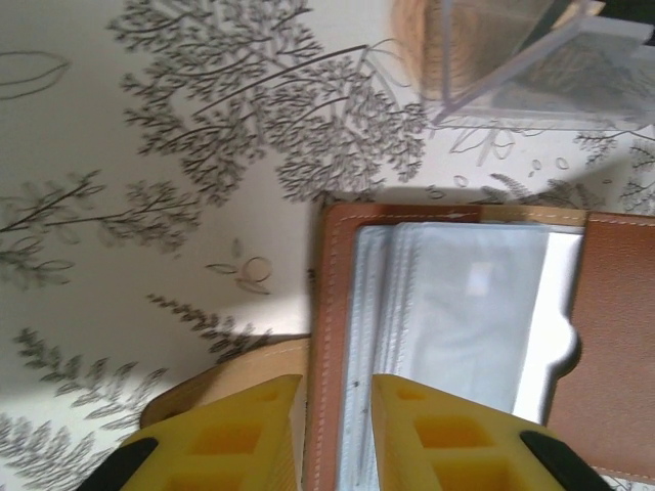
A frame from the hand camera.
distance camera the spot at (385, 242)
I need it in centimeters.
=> 11.6
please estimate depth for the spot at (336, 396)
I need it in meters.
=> 0.125
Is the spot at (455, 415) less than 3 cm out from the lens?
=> No.
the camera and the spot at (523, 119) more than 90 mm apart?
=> Yes.
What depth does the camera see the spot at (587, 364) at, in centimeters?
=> 14.9
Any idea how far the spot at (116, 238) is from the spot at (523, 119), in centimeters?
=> 13.1
